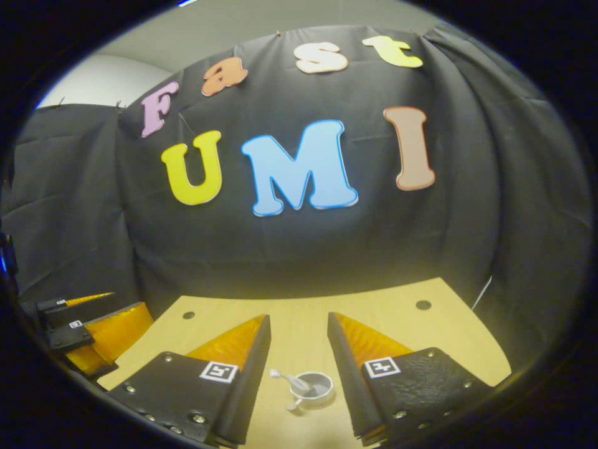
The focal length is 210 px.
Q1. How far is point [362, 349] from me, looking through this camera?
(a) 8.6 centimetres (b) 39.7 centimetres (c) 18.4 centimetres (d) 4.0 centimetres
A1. (a) 8.6 centimetres

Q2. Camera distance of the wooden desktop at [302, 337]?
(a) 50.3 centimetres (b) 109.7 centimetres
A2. (a) 50.3 centimetres

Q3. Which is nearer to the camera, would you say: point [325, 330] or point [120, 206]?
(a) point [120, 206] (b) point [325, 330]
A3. (b) point [325, 330]

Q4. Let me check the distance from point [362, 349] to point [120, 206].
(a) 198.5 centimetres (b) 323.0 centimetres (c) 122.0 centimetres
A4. (c) 122.0 centimetres

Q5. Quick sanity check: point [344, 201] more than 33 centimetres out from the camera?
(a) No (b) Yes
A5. (b) Yes

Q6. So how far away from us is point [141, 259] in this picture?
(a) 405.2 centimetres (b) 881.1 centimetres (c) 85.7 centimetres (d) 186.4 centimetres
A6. (c) 85.7 centimetres

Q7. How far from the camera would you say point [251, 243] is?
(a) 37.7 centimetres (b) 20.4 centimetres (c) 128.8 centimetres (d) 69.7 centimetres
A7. (d) 69.7 centimetres

